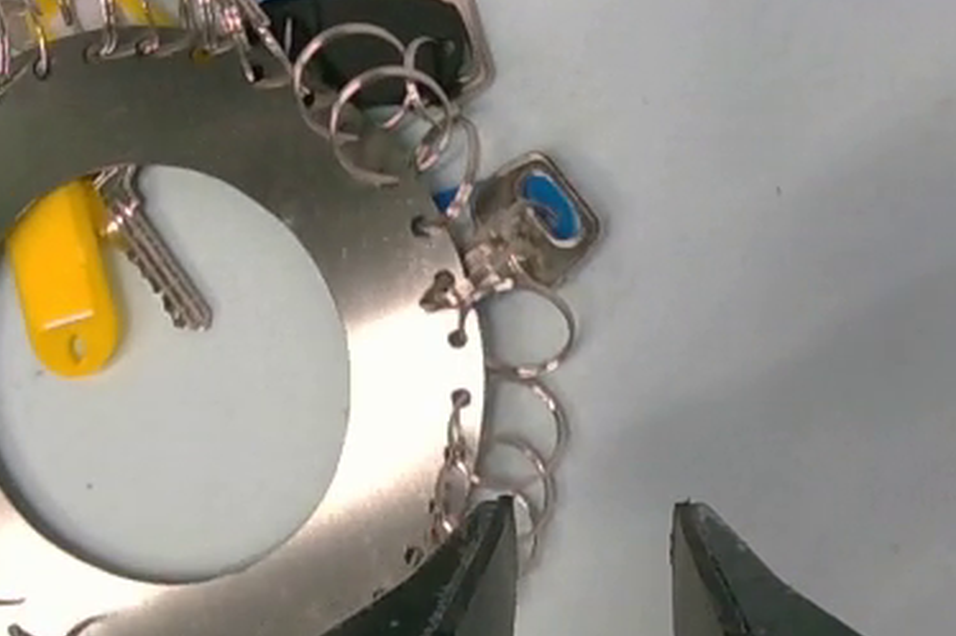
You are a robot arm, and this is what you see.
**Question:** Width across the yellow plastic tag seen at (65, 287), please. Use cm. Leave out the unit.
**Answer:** 2.1

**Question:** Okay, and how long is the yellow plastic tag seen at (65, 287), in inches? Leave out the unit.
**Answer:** 1.5

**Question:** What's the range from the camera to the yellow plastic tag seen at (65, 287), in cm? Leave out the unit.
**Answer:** 20.5

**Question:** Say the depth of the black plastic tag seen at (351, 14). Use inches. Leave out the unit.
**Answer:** 7.7

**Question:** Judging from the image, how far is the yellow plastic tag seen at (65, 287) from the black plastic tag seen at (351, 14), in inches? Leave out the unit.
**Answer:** 3.2

